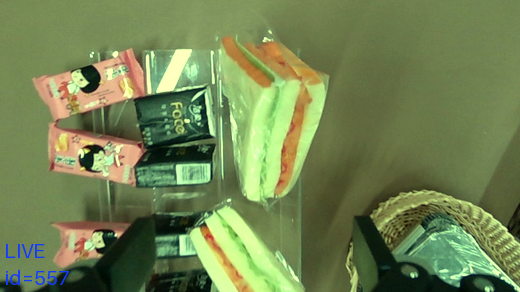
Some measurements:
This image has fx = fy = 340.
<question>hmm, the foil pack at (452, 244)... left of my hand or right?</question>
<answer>Right, I think.</answer>
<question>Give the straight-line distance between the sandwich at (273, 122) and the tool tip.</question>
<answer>It's 8.4 cm.</answer>
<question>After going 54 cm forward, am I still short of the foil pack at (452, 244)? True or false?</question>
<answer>False</answer>
